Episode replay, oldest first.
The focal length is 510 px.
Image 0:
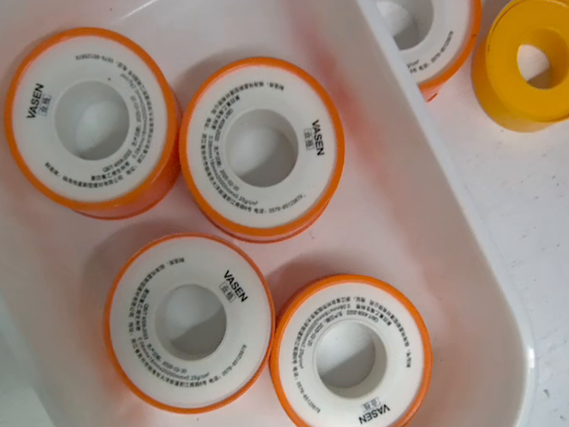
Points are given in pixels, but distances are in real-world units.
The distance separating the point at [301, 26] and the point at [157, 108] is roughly 7.3cm.
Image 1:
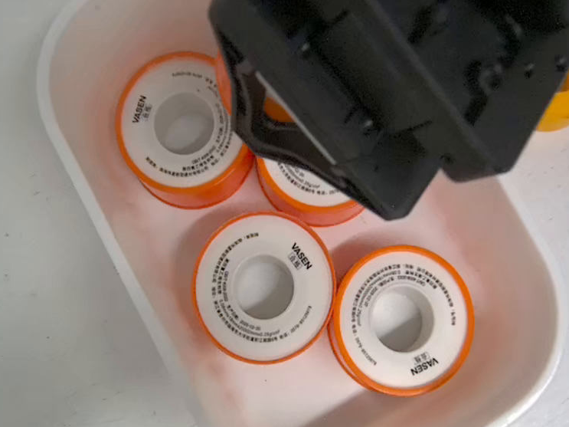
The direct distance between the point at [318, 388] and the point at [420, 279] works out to 7.6cm.
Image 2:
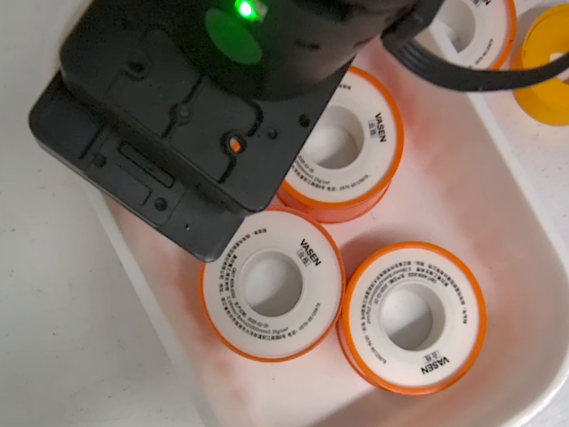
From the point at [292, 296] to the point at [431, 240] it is 8.2cm.
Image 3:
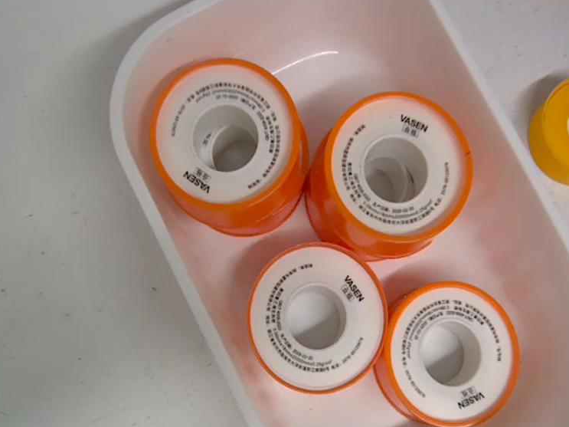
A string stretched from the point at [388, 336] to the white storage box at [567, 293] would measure 8.5cm.
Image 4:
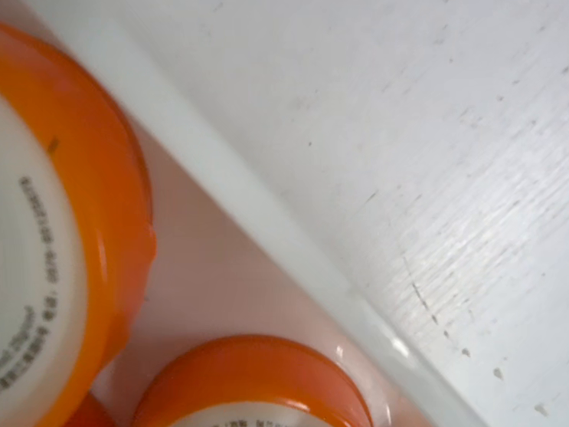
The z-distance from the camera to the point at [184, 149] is 6.5cm.
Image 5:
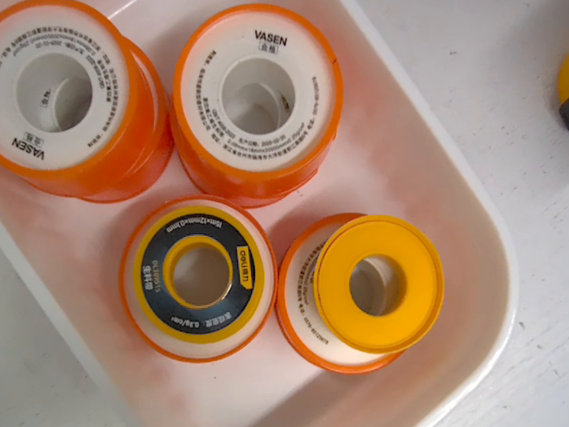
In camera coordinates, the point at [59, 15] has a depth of 22.7cm.
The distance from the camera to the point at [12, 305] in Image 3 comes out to 27.5cm.
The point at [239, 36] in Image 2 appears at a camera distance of 12.6cm.
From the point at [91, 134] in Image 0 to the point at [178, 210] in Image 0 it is 4.8cm.
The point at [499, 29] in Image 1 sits 10.7cm from the camera.
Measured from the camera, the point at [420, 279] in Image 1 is 25.4cm away.
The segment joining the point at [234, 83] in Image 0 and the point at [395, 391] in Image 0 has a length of 14.0cm.
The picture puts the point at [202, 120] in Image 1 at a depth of 28.4cm.
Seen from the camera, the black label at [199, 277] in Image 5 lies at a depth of 22.8cm.
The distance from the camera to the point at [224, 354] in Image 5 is 22.3cm.
